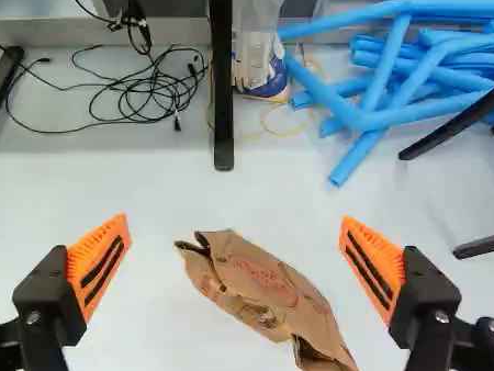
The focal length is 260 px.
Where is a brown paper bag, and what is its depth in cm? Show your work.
Pixel: (250, 284)
Edge pixels: (201, 246), (354, 362)
Size in pixels = √((354 - 201)² + (362 - 246)²) = 192 px
True size ≈ 33.3 cm
Depth = focal length · true size / size in pixels = 260 · 33.3 / 192 = 45.1 cm
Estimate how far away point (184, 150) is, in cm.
94.2
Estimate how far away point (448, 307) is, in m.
0.115
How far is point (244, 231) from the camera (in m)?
0.829
